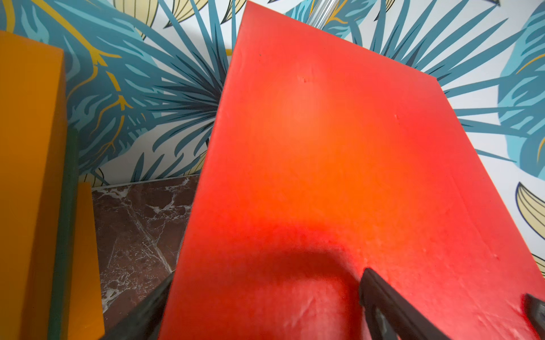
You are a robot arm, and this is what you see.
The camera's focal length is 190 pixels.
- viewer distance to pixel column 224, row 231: 4 in
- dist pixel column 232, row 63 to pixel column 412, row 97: 8 in
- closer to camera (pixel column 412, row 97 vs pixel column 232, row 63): pixel column 232, row 63
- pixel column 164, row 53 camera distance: 15 in
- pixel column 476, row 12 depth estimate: 13 in
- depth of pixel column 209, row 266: 3 in
